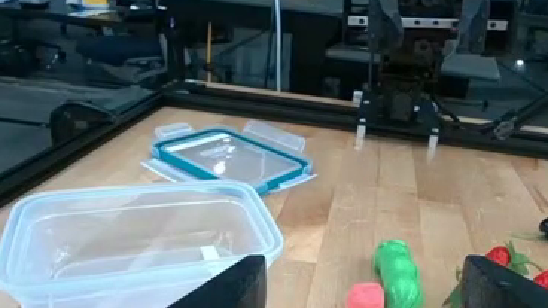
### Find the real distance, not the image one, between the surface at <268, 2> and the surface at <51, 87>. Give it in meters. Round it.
2.89

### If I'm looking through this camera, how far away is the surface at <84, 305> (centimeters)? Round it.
30

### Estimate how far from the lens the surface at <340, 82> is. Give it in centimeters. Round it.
104

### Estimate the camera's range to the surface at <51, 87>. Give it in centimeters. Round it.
350

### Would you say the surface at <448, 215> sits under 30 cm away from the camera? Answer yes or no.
No.

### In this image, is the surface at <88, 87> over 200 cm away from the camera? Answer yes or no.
Yes.

